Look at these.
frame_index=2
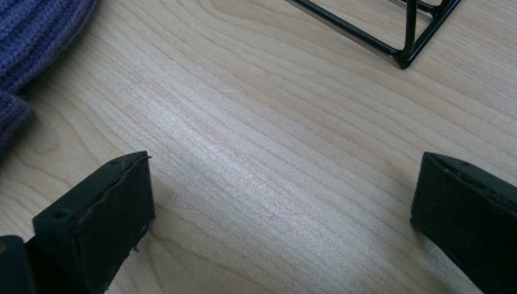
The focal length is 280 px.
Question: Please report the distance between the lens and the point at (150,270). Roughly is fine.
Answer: Around 89 millimetres

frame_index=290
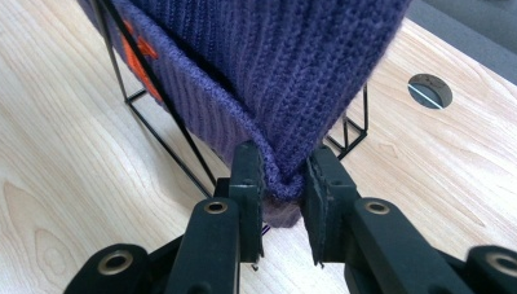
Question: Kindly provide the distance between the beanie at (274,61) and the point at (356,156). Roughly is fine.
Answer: Around 220 millimetres

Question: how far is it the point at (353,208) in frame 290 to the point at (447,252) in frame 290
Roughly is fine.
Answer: Around 226 millimetres

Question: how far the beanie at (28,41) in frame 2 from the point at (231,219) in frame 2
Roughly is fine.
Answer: Around 98 millimetres

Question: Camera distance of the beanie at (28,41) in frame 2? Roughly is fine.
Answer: Around 101 millimetres

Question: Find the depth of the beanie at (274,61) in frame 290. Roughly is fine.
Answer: Around 71 millimetres

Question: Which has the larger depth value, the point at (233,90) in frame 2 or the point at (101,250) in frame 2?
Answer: The point at (233,90) in frame 2

